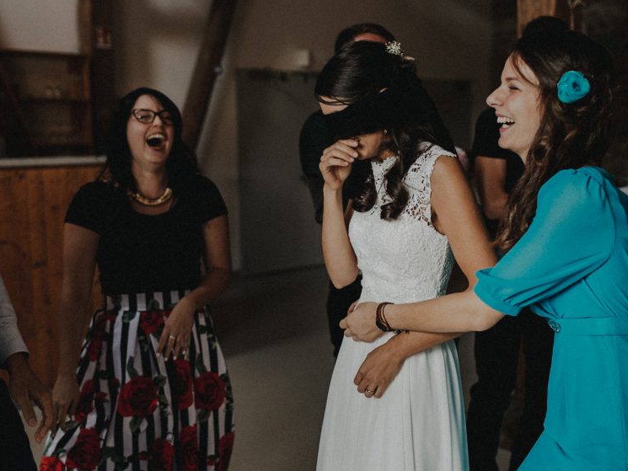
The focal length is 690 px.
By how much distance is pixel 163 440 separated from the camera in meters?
2.21

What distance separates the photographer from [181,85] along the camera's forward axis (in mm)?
6847

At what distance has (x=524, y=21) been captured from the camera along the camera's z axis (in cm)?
367

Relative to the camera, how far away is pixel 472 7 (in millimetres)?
9623

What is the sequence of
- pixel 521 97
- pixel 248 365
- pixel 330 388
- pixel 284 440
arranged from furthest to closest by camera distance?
pixel 248 365, pixel 284 440, pixel 330 388, pixel 521 97

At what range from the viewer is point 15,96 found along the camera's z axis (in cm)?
572

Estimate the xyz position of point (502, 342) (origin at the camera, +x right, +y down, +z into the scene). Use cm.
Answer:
(73, 41, 265)

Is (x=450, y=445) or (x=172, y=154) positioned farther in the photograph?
(x=172, y=154)

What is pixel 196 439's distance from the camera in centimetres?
225

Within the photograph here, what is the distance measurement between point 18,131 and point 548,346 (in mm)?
4679

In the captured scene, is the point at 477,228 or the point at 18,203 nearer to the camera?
the point at 477,228

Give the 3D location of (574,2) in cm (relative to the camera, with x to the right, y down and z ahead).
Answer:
(135, -121, 351)

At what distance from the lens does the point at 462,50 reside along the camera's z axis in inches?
374

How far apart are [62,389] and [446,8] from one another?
8371 millimetres

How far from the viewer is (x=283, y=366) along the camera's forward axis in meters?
4.73

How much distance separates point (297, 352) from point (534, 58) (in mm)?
3852

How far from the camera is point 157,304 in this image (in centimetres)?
226

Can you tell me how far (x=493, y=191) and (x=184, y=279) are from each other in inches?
48.9

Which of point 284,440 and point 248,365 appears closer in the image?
point 284,440

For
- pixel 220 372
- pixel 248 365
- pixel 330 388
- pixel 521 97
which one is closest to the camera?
pixel 521 97

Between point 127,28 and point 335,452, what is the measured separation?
5592 mm

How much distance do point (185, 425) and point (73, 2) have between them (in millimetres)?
4928

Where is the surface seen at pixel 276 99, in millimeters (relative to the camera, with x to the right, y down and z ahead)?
(-411, -1508, 7666)
